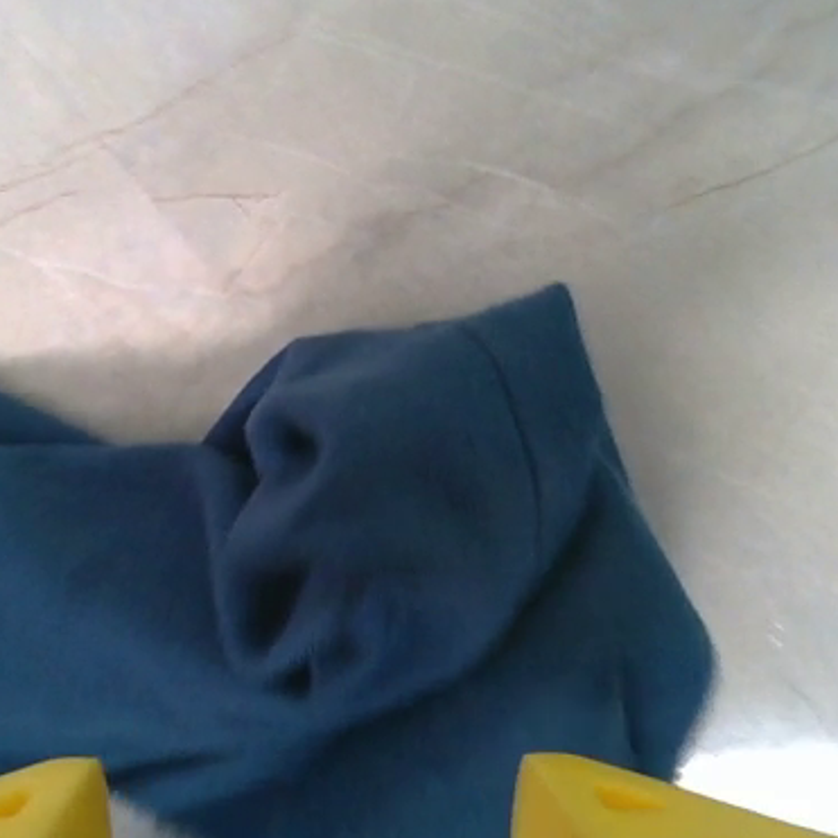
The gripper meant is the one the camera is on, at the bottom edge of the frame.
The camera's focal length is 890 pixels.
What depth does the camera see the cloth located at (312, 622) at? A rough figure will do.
13 cm
